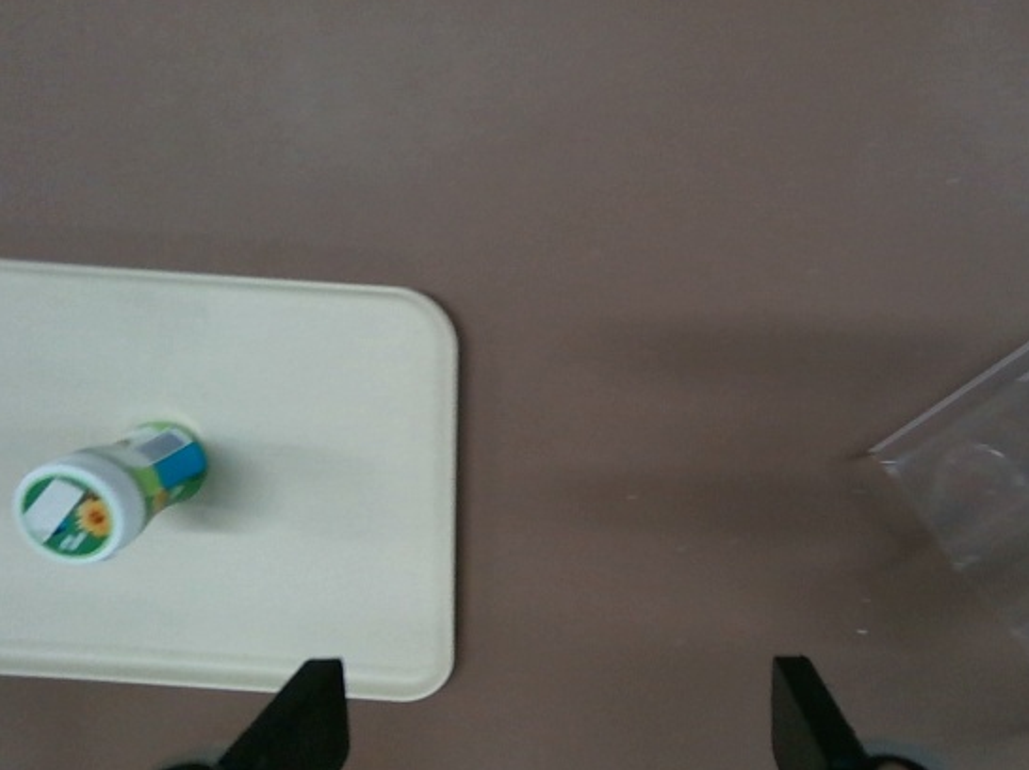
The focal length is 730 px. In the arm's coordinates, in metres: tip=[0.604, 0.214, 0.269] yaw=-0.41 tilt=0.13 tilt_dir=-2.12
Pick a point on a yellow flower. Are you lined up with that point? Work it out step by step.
Yellow flower: pixel (91, 514)
Where the gripper would land: (600, 383)
Offset right in the image ≈ -0.253 m
Offset up in the image ≈ -0.043 m
Image right, in the arm's axes = (cos(yaw), sin(yaw)) = (cos(-0.41), sin(-0.41)) = (0.917, -0.399)
Image up, in the arm's axes = (-sin(yaw), cos(yaw)) = (0.399, 0.917)
Move = offset right × image right + offset up × image up = -0.253 × (0.917, -0.399) + (-0.043) × (0.399, 0.917) = (-0.249, 0.062) m
Target = tip + move = (0.604, 0.214) + (-0.249, 0.062) = (0.355, 0.276) m
Length of the move = √((-0.249)² + 0.062²) = 0.257 m
Lined up (within 0.02 m)? 0.257 ≥ 0.02, so no
